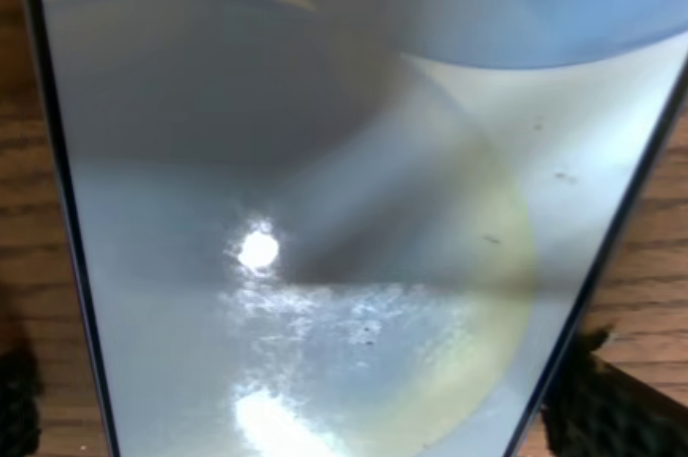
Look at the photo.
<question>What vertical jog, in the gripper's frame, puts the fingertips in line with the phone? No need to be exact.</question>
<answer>Up: 6 centimeters</answer>
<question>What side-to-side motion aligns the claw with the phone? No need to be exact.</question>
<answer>Right: 1 centimeter</answer>
